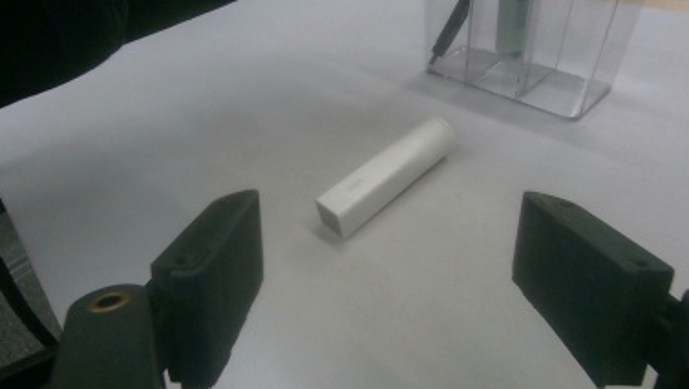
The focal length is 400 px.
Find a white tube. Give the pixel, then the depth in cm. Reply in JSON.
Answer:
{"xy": [386, 178], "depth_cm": 20.8}

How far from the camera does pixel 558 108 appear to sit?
25.4 centimetres

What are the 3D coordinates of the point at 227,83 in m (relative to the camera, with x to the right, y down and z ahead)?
(-0.103, -0.099, 0.352)

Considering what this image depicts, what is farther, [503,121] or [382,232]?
[503,121]

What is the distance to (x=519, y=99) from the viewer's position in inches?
10.70

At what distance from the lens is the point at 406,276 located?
187 mm

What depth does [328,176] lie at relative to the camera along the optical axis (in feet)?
0.807

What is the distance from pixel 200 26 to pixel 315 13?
0.446ft

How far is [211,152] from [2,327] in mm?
1104

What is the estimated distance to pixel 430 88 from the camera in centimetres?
30.5

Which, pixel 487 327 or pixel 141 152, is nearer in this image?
pixel 487 327

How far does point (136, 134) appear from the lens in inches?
12.15

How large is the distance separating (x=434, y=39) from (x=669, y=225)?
195 millimetres

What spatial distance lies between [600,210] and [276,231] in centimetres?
16.9

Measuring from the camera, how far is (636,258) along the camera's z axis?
67 millimetres

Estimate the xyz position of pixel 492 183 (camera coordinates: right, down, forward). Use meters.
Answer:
(0.084, -0.006, 0.224)

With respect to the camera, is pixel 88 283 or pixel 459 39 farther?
pixel 459 39

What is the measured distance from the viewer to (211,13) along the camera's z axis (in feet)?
1.614
